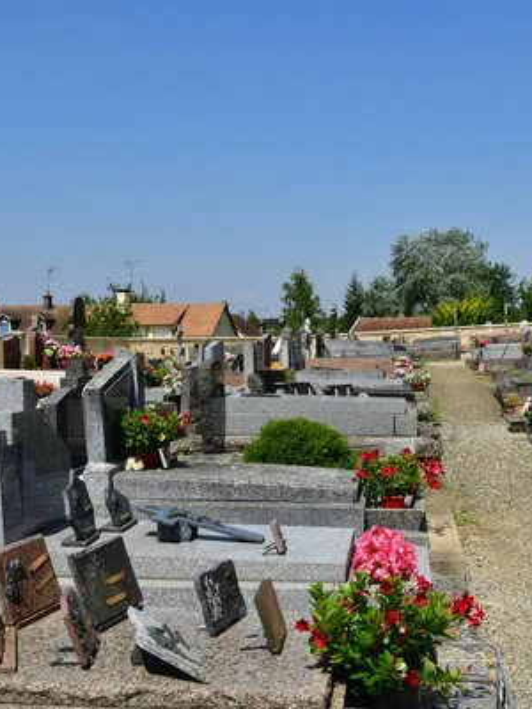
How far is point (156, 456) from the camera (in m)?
9.73
